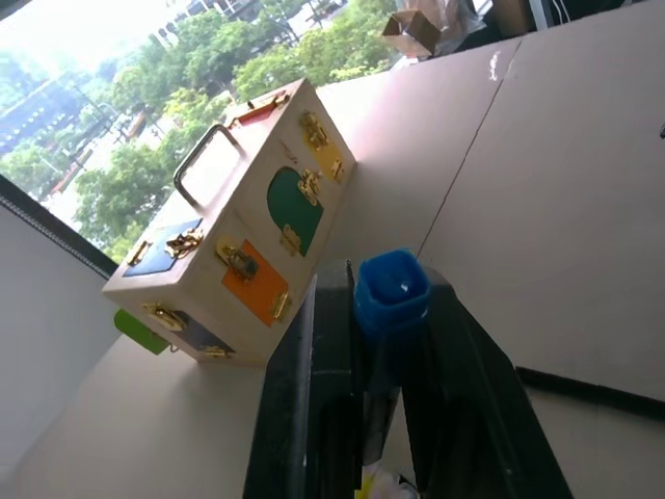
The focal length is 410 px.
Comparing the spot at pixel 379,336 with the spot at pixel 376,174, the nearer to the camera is the spot at pixel 379,336.
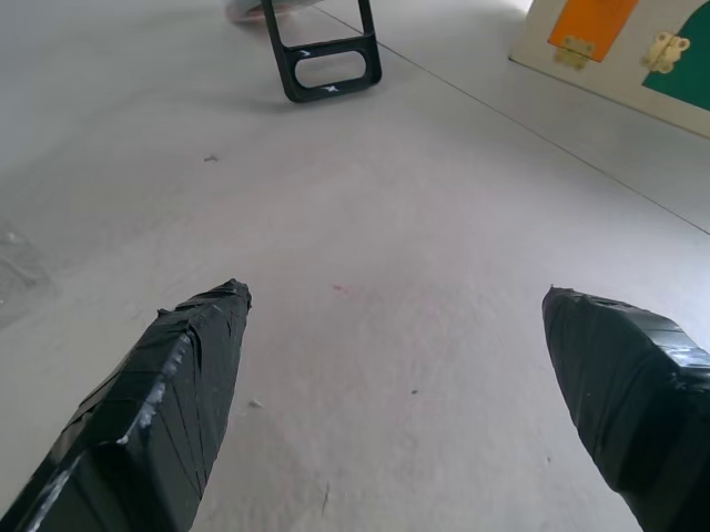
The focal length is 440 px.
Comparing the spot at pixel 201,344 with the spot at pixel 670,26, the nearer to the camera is the spot at pixel 201,344.
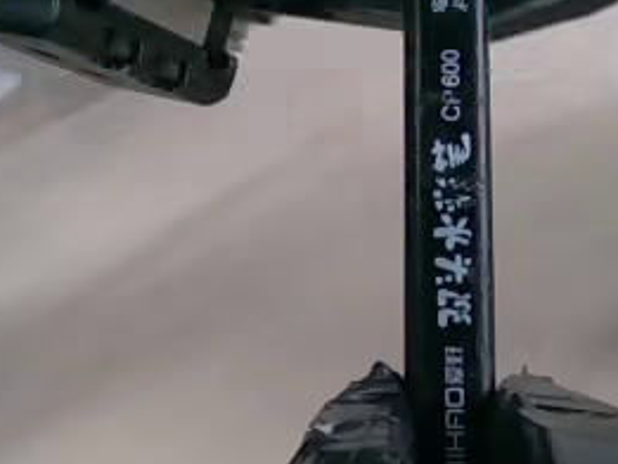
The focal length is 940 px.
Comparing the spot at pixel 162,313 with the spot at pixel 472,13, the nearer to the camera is the spot at pixel 472,13.
